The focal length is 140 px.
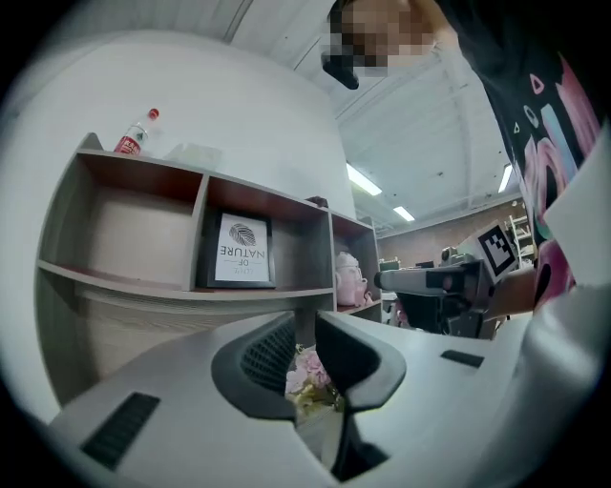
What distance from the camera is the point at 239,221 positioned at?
35.4 centimetres

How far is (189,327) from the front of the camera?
0.795ft

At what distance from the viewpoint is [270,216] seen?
40.8 cm

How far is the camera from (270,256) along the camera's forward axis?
0.371m

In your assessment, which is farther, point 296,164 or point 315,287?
point 296,164

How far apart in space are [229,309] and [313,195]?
0.478 metres

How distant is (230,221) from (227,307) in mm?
212

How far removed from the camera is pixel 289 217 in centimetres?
41.5

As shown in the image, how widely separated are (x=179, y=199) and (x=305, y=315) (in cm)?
46.7

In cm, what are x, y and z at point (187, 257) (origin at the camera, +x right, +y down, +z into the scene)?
(-18.5, 2.4, 18.6)

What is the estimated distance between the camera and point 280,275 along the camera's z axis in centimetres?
41.6

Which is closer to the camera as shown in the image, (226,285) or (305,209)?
(226,285)

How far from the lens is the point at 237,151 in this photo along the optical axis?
1.259 feet

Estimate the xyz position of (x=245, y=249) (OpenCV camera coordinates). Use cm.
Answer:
(-14.9, 1.6, 33.7)

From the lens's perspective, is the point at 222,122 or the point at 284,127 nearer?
the point at 222,122

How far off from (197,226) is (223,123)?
420 millimetres

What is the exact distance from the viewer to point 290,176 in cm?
50.0

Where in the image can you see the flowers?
(308, 367)
